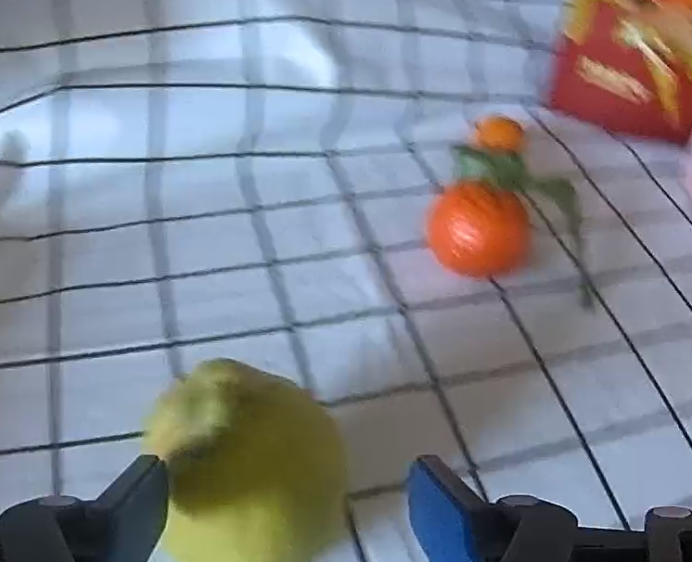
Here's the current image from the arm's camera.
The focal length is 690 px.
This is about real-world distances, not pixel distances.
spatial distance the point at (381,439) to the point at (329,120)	0.177 m
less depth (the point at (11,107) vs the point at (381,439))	the point at (381,439)
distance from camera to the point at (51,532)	0.084 m
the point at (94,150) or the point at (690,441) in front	the point at (690,441)
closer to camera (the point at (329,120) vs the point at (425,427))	the point at (425,427)
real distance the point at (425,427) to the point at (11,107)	0.245 m
